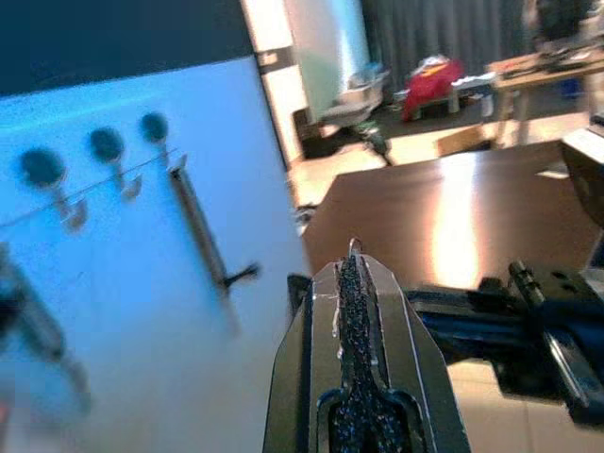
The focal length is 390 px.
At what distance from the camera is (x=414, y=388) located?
2.58 inches

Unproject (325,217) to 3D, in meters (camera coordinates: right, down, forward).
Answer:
(0.039, -0.018, 0.816)

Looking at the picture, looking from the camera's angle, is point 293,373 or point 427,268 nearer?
point 293,373

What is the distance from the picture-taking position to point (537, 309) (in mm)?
154

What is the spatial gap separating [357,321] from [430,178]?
0.84 metres

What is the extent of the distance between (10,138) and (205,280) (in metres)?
0.15

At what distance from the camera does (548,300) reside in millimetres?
153

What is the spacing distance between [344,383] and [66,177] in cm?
18.5

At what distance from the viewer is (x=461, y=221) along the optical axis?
2.196 feet

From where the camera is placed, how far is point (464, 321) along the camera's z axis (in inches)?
6.67

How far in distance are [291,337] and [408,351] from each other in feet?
0.08

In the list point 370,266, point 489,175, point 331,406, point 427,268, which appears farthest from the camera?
point 489,175

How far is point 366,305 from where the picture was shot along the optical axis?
0.08 m

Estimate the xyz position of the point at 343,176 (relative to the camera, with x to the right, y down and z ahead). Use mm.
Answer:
(96, -132, 1013)

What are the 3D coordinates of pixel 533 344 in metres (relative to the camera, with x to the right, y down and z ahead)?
(0.096, 0.050, 0.162)

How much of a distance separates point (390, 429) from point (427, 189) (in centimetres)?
80.7

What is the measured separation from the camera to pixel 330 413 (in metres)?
0.06

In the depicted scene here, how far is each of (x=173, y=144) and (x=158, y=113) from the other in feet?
0.07

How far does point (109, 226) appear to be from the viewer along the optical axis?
216 millimetres

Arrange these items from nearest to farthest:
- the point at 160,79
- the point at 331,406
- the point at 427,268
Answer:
1. the point at 331,406
2. the point at 160,79
3. the point at 427,268

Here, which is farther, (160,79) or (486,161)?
(486,161)

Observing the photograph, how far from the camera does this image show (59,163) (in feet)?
0.62

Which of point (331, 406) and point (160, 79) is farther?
point (160, 79)
